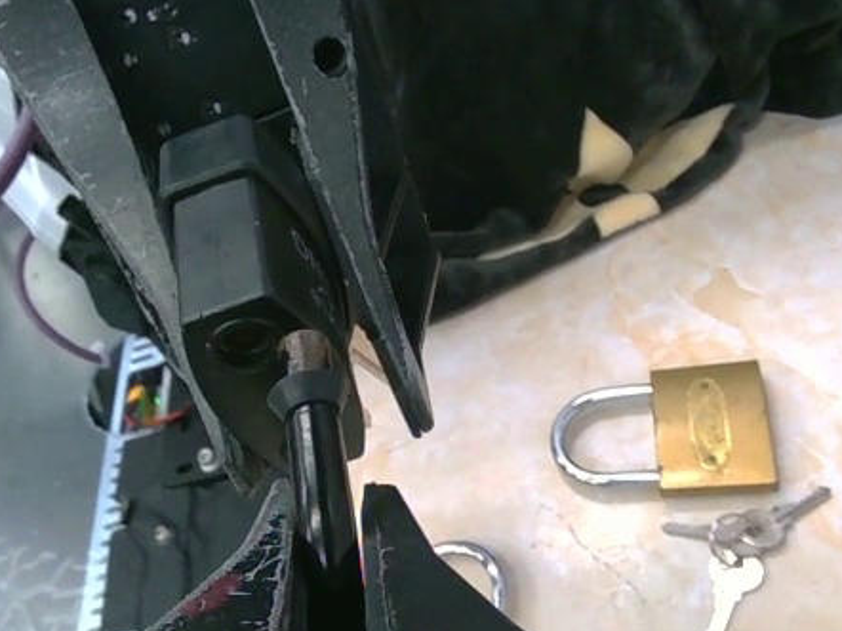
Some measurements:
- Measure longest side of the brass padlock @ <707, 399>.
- 99 mm
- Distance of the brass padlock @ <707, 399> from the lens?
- 388 mm
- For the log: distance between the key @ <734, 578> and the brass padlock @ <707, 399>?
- 85 mm
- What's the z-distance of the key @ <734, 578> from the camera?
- 351 mm
